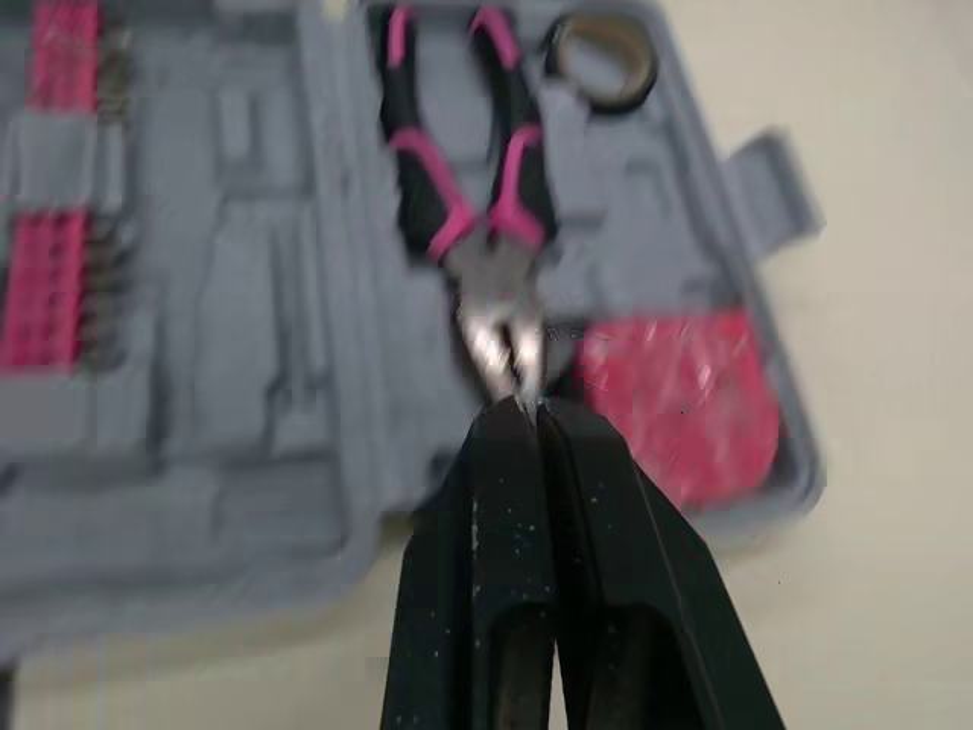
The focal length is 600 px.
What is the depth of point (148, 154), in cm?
18.0
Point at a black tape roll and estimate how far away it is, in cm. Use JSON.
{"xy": [616, 34], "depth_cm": 22.3}
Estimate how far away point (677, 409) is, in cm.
16.7
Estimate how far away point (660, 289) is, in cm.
19.3
